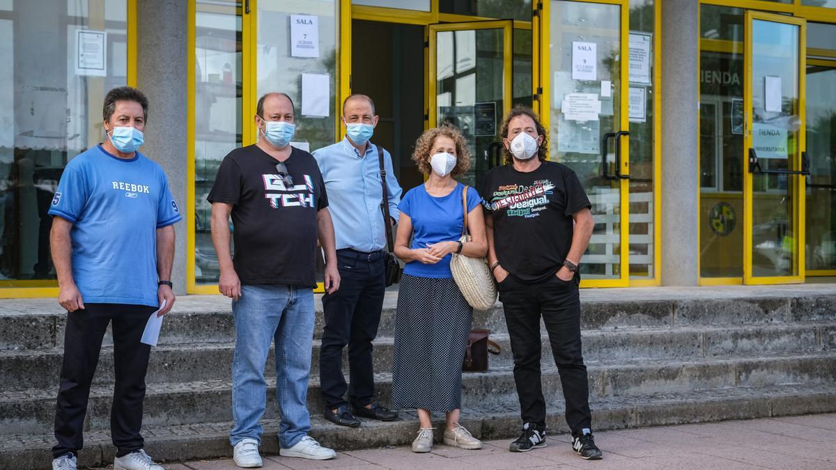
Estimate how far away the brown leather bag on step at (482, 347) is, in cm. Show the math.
Edge pixels: (481, 328), (481, 372)
True size ≈ 28.5 cm
Apparent size = 372 - 328 = 44 px
Focal length ≈ 980 px
Distance = focal length · true size / apparent size = 980 · 28.5 / 44 = 634.8 cm
